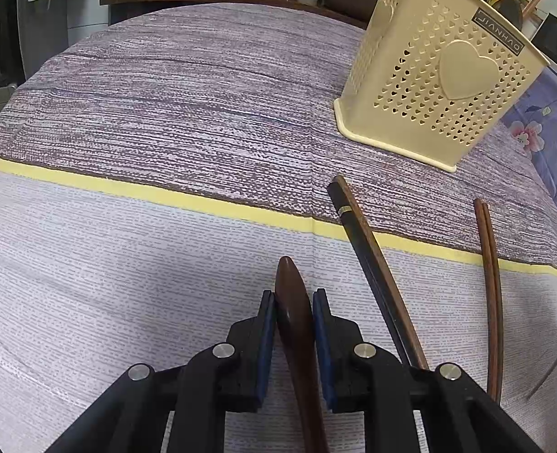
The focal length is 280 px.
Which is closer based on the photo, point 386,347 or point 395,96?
point 386,347

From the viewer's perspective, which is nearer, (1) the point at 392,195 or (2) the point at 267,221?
(2) the point at 267,221

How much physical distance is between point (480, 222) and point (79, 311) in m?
0.29

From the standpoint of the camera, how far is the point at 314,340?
0.360 ft

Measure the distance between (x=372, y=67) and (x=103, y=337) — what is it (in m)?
0.23

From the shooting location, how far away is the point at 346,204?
16.7 centimetres

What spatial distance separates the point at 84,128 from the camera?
161 mm

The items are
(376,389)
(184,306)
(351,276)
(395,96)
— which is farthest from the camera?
(395,96)

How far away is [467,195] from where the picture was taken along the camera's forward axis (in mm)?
221

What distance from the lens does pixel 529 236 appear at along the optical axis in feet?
0.72

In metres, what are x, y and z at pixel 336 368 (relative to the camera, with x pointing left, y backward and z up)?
(-0.016, -0.072, -0.041)

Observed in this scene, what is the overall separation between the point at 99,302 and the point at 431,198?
23.6 centimetres

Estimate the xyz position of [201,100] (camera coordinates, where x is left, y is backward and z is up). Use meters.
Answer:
(0.063, -0.201, 0.100)

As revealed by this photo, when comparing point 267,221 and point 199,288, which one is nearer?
point 199,288

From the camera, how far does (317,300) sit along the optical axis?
4.32 inches

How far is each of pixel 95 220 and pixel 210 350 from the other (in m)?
0.10

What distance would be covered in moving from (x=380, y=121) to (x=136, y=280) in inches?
7.93

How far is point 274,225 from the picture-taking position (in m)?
0.15

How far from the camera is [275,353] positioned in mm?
118

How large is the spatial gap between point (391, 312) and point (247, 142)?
0.464ft

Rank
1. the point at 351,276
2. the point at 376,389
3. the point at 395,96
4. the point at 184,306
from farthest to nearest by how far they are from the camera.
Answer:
the point at 395,96 → the point at 351,276 → the point at 184,306 → the point at 376,389

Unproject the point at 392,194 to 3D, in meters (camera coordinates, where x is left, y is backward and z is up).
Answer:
(-0.084, -0.192, 0.024)

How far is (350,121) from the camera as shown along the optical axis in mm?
208
